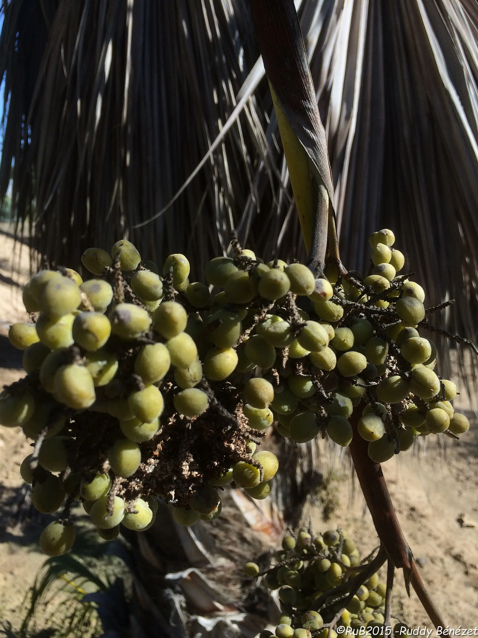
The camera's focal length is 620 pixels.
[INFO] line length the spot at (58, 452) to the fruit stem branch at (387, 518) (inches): 11.6
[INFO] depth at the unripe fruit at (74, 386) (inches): 11.7
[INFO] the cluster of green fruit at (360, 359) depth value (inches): 15.4
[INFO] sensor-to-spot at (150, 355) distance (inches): 12.3
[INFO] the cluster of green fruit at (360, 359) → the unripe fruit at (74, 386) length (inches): 7.2
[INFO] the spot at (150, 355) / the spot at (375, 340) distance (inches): 6.3
